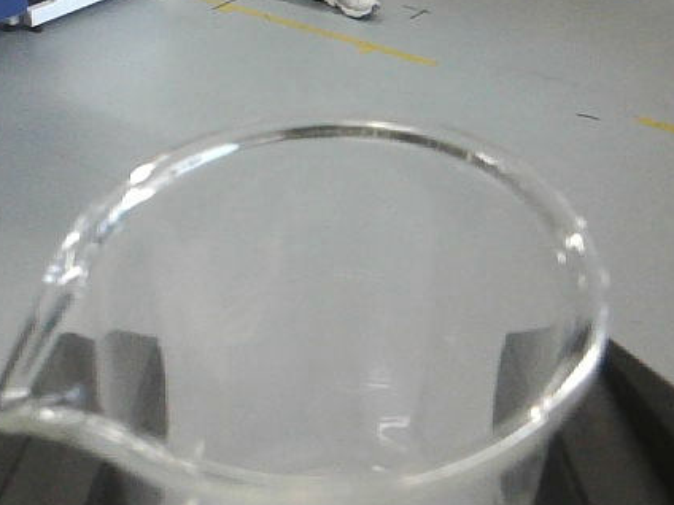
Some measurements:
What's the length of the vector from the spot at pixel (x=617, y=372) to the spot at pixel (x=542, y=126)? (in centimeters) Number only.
235.4
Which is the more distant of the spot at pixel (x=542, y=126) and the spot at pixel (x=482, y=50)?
spot at pixel (x=482, y=50)
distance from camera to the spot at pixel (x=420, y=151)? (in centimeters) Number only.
12.5
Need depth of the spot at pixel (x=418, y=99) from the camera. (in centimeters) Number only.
244.4
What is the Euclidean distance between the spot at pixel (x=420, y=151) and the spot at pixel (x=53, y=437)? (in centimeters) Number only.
6.7
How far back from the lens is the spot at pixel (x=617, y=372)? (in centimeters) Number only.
10.7
